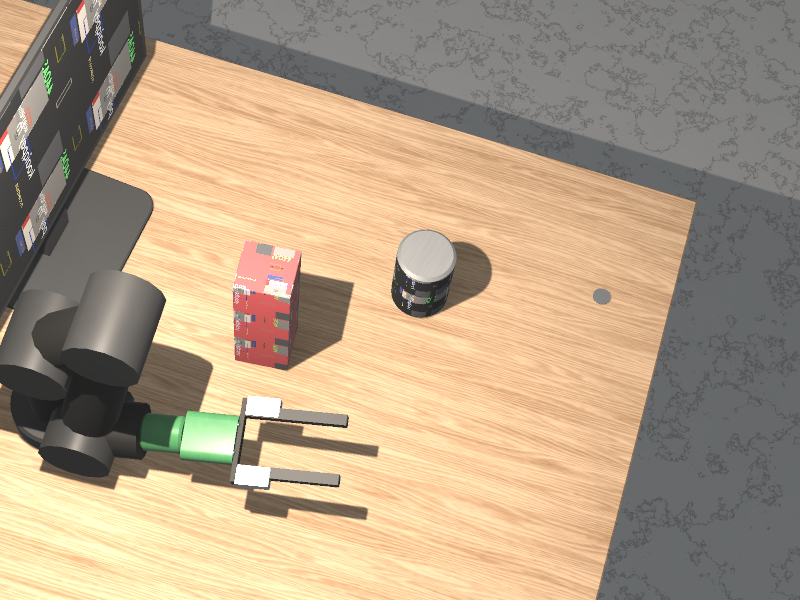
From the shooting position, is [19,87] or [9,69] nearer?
[19,87]

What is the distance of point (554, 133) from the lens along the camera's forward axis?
3.29 meters

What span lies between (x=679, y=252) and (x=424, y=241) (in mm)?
374

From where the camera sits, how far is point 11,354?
5.794 ft

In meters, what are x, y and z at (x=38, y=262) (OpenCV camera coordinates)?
(-0.463, -0.048, 2.064)

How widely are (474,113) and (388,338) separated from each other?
1.32m

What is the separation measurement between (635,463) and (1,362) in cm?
152.2

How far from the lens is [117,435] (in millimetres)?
1879

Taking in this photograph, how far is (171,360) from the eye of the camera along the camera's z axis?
2.03 m

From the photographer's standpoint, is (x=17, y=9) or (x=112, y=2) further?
(x=17, y=9)

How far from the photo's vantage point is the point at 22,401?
1.95 m

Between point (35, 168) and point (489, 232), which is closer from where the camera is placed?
point (35, 168)

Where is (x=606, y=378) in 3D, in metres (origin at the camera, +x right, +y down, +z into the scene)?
(0.264, 0.101, 2.066)

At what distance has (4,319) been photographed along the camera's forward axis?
6.679ft

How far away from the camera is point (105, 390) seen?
1775 mm

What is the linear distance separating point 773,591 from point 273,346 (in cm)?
132.6

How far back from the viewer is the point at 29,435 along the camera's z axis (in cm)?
193.6
